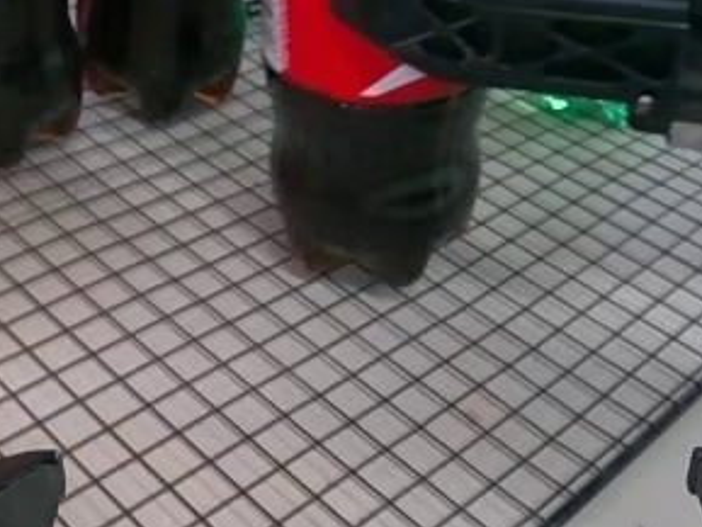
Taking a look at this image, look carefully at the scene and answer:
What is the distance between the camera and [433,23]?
218 millimetres

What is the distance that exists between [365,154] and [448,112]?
0.023m

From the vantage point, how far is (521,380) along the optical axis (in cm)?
26.8

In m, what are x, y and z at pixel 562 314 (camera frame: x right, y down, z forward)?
(0.063, 0.016, 0.294)

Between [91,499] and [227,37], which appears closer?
[91,499]

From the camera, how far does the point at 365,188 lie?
257mm

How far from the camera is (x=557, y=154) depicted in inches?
14.61

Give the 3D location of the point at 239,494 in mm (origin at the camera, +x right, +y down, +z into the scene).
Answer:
(-27, 55, 225)

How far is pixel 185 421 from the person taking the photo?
24.0cm

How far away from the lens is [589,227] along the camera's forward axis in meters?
0.334

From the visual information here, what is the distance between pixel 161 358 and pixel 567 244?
0.466 ft

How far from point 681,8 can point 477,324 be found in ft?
0.357

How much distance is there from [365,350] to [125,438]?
0.072 metres

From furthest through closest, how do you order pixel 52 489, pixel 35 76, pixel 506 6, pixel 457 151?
pixel 35 76 > pixel 457 151 > pixel 506 6 > pixel 52 489

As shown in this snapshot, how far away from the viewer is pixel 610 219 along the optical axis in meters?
0.338

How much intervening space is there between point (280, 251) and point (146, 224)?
0.043 meters

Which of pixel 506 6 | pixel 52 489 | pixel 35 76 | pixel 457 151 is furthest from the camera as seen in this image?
pixel 35 76

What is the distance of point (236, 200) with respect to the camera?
1.048ft

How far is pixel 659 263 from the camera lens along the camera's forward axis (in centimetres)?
32.2

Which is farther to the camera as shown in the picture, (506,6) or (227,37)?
(227,37)

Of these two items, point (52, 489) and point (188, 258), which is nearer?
point (52, 489)

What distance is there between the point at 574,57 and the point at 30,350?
15.4cm

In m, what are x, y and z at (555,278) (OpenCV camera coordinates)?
(0.063, 0.005, 0.308)
